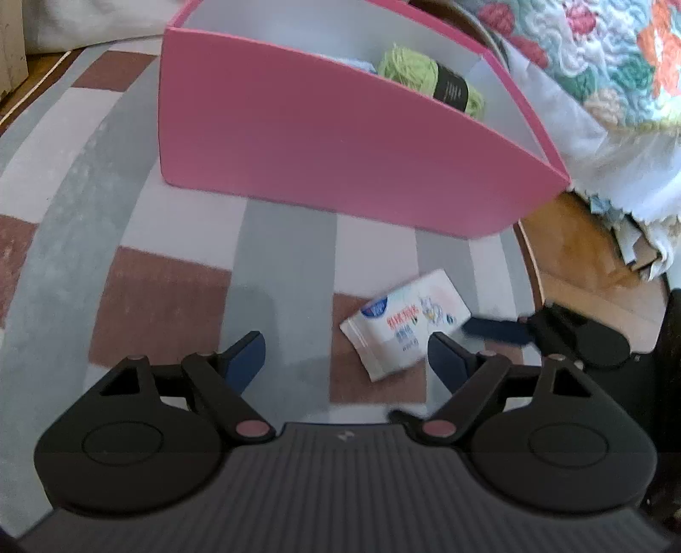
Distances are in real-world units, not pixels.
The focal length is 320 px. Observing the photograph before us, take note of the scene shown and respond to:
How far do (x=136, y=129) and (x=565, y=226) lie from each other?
57.3 cm

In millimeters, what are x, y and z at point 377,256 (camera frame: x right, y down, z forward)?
(24, -4, 220)

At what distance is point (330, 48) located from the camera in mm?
276

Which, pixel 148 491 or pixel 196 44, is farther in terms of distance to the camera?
pixel 196 44

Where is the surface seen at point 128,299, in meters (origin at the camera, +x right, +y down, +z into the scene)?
(-0.112, 0.020, 0.137)

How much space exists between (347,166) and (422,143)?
44 millimetres

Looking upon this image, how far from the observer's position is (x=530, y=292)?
0.291 metres

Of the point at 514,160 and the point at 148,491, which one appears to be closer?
the point at 148,491

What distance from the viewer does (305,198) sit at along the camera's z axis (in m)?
0.202

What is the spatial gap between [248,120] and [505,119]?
0.251 metres

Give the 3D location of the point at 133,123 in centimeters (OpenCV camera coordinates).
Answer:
(-15.5, -10.2, 17.9)

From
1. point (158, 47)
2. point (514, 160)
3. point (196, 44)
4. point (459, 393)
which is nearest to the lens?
point (459, 393)

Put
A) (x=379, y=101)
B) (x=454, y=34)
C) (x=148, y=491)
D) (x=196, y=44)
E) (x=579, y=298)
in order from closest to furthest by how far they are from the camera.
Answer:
1. (x=148, y=491)
2. (x=196, y=44)
3. (x=379, y=101)
4. (x=454, y=34)
5. (x=579, y=298)

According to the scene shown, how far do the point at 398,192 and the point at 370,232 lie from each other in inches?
1.49

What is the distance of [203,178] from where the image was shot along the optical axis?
17.3 cm

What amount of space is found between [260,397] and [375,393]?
0.067 m

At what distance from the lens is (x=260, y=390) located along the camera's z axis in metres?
0.149

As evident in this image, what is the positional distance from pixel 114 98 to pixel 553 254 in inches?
20.37

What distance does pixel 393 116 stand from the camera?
0.469 feet

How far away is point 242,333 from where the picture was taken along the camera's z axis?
159 mm

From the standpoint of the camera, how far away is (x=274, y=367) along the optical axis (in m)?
0.158

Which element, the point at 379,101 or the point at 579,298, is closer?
the point at 379,101

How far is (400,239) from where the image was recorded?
0.236m
